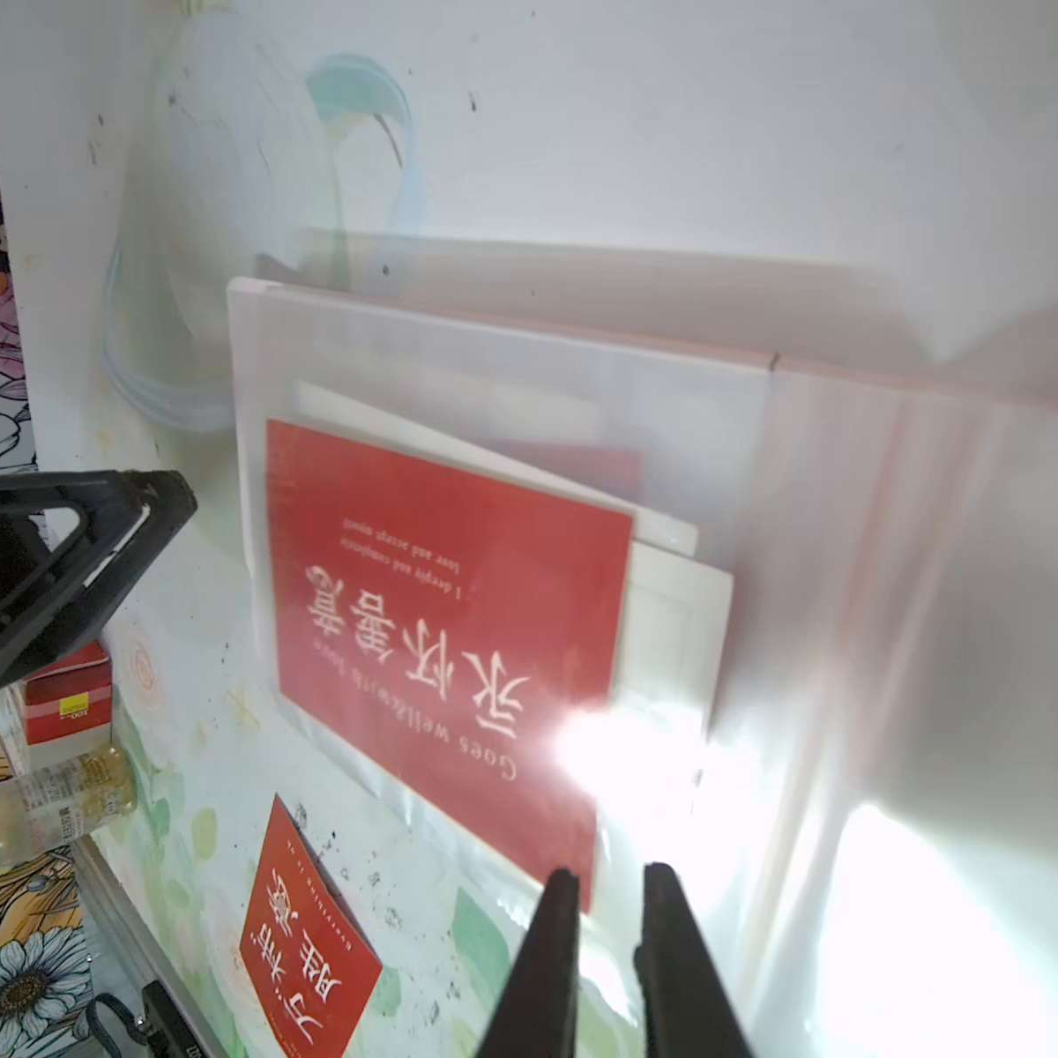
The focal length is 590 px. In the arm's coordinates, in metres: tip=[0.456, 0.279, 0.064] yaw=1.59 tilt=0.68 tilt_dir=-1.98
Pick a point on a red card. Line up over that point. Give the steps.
Red card: at (315, 967)
Spot straight below the gripper: (713, 785)
Offset right in the picture ~ -0.211 m
Offset up in the picture ~ -0.174 m
Picture right, in the arm's axes = (cos(yaw), sin(yaw)) = (cos(1.59), sin(1.59)) = (-0.019, 1.000)
Picture up, in the arm's axes = (-sin(yaw), cos(yaw)) = (-1.000, -0.019)
Move = offset right * picture right + offset up * picture up = -0.211 * (-0.019, 1.000) + (-0.174) * (-1.000, -0.019) = (0.178, -0.208) m
Goal = tip + move = (0.456, 0.279) + (0.178, -0.208) = (0.634, 0.071) m
Length of the move = sqrt(0.178**2 + (-0.208)**2) = 0.274 m
Lined up to begin with (within 0.02 m)? 0.274 >= 0.02, so no
